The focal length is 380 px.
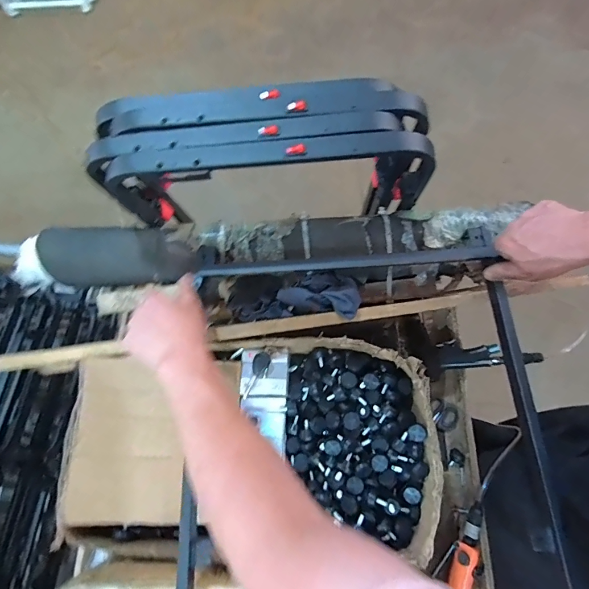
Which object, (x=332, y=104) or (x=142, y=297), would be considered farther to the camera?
(x=142, y=297)

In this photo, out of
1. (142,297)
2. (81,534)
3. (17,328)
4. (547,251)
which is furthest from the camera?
(17,328)

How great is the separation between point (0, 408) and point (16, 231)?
3.335 ft

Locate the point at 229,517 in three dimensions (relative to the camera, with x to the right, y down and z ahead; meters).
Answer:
(-0.053, 0.184, 0.315)

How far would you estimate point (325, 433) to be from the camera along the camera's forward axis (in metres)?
0.659

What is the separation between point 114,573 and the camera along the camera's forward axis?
1.806ft

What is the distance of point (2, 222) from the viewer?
1762mm

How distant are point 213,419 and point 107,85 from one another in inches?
83.91

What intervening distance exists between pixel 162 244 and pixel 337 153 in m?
0.349

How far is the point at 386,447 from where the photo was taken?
0.623 meters

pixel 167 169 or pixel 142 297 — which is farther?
pixel 142 297

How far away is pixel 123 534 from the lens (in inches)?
23.76

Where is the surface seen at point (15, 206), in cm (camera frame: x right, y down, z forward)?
(-128.6, -40.6, 176.7)

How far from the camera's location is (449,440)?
750 millimetres

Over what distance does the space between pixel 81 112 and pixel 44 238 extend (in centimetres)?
146.7

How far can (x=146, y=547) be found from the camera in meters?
0.591

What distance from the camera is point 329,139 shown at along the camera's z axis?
1.652 feet

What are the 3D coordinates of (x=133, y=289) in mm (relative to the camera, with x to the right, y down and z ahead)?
(-308, -9, 733)

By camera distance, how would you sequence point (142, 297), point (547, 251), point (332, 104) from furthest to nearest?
1. point (142, 297)
2. point (332, 104)
3. point (547, 251)

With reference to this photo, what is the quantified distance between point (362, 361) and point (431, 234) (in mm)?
249

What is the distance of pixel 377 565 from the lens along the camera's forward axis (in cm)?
25.8

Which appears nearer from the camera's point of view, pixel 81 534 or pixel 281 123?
pixel 281 123

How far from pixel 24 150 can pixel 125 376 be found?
5.546 feet
